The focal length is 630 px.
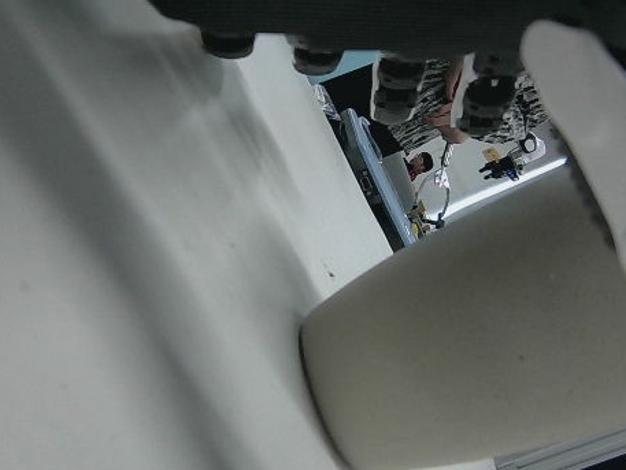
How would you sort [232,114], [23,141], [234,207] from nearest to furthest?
1. [23,141]
2. [234,207]
3. [232,114]

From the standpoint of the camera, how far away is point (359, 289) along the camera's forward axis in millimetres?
191

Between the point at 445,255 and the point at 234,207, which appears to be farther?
the point at 234,207

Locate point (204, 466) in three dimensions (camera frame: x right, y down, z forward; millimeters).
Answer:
(-19, 41, 114)

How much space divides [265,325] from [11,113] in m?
0.09

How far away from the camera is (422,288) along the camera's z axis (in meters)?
0.17

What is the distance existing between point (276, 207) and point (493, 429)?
117 millimetres

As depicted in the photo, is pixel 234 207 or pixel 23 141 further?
pixel 234 207

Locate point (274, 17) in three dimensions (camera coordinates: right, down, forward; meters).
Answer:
(-0.006, -0.032, 0.091)

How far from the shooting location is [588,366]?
0.15 m

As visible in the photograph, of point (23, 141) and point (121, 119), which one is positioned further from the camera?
point (121, 119)

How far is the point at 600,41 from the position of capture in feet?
0.24

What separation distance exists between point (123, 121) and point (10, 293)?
6.6 centimetres

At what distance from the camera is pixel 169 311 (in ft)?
0.41

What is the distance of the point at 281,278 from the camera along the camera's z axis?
21.2 centimetres

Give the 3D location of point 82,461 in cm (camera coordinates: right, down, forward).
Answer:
(-3.0, 2.9, 8.4)

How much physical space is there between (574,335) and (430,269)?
0.04 m

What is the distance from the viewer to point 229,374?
13.9 cm

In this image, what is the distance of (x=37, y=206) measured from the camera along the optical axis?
3.81 inches

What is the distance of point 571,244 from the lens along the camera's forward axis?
15.2 centimetres

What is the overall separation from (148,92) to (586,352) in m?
0.13

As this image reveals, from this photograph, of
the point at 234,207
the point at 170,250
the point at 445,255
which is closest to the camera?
the point at 170,250

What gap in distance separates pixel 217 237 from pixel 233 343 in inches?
1.23
